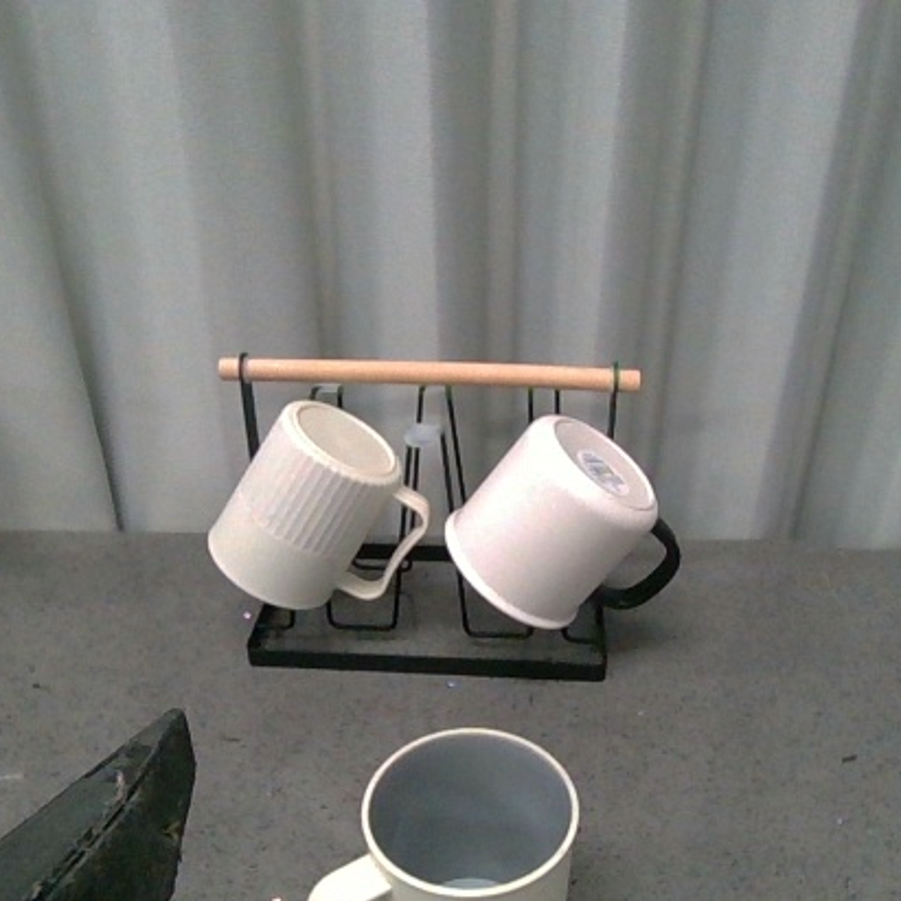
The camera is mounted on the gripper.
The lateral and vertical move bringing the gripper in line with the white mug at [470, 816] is 0.6 centimeters left and 23.4 centimeters down.
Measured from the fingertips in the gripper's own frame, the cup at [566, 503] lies 4.4 centimeters right, 14.0 centimeters down and 32.2 centimeters forward.
